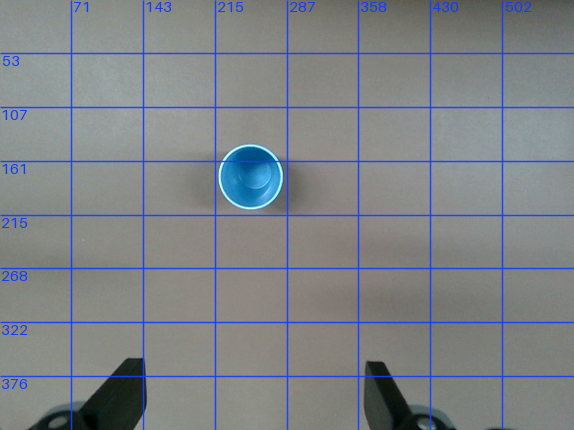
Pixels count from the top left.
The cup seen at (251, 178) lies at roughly 22 inches from the camera.
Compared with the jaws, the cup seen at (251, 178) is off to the left.
